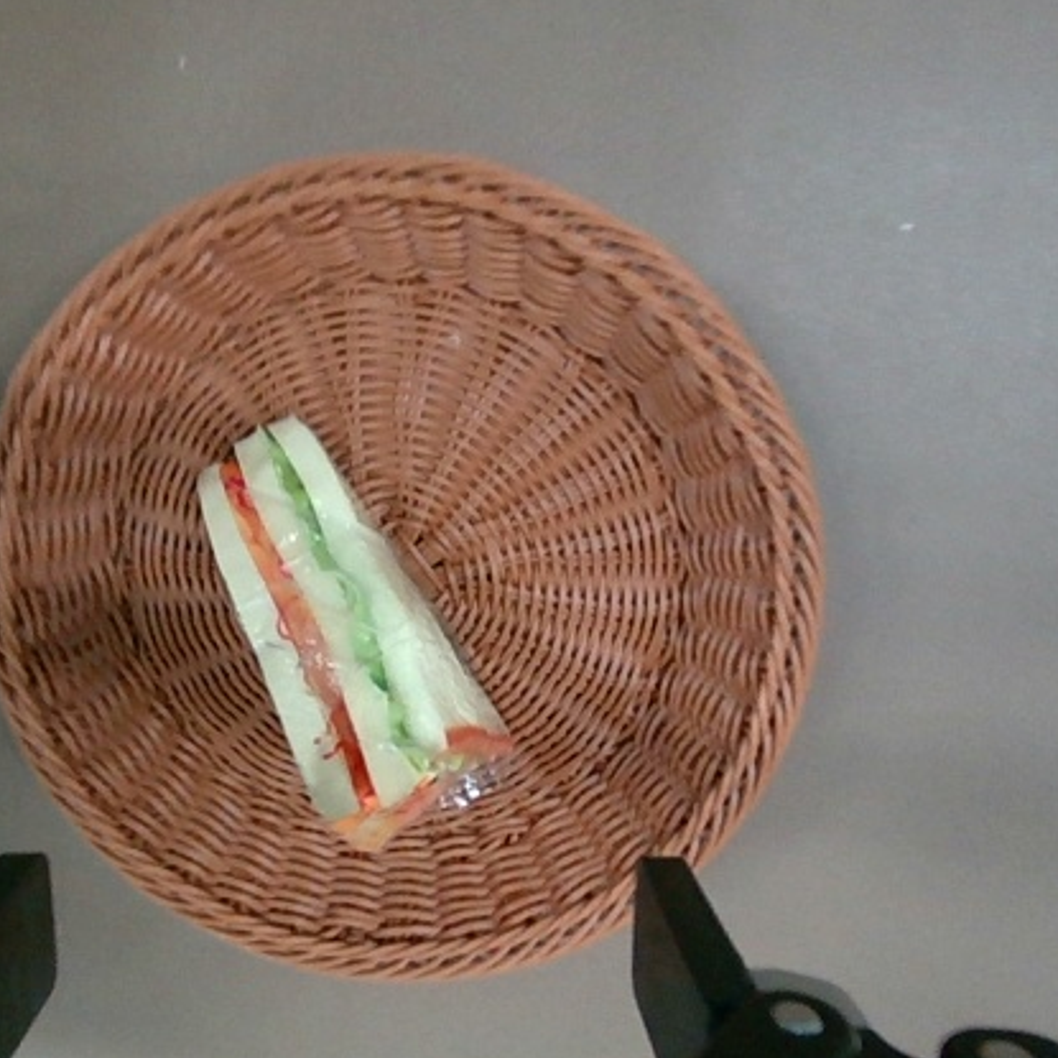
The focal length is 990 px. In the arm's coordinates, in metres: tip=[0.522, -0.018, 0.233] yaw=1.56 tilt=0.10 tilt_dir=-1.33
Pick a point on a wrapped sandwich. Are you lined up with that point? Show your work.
Wrapped sandwich: at (340, 641)
Where the gripper would land: (429, 633)
Error right in the image ≈ -0.027 m
Error up in the image ≈ 0.000 m
Image right, in the arm's axes = (cos(yaw), sin(yaw)) = (cos(1.56), sin(1.56)) = (0.011, 1.000)
Image up, in the arm's axes = (-sin(yaw), cos(yaw)) = (-1.000, 0.011)
Move = error right × image right + error up × image up = -0.027 × (0.011, 1.000) + 0.000 × (-1.000, 0.011) = (0.000, -0.027) m
Target = tip + move = (0.522, -0.018) + (0.000, -0.027) = (0.522, -0.045) m
Length of the move = √(0.000² + (-0.027)²) = 0.027 m
Lined up (within 0.02 m)? 0.027 ≥ 0.02, so no
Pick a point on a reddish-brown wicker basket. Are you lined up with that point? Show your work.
Reddish-brown wicker basket: at (674, 414)
Where the gripper would land: (429, 633)
Error right in the image ≈ 0.080 m
Error up in the image ≈ 0.064 m
Image right, in the arm's axes = (cos(yaw), sin(yaw)) = (cos(1.56), sin(1.56)) = (0.011, 1.000)
Image up, in the arm's axes = (-sin(yaw), cos(yaw)) = (-1.000, 0.011)
Move = error right × image right + error up × image up = 0.080 × (0.011, 1.000) + 0.064 × (-1.000, 0.011) = (-0.063, 0.081) m
Target = tip + move = (0.522, -0.018) + (-0.063, 0.081) = (0.459, 0.063) m
Length of the move = √((-0.063)² + 0.081²) = 0.103 m
Lined up (within 0.02 m)? 0.103 ≥ 0.02, so no
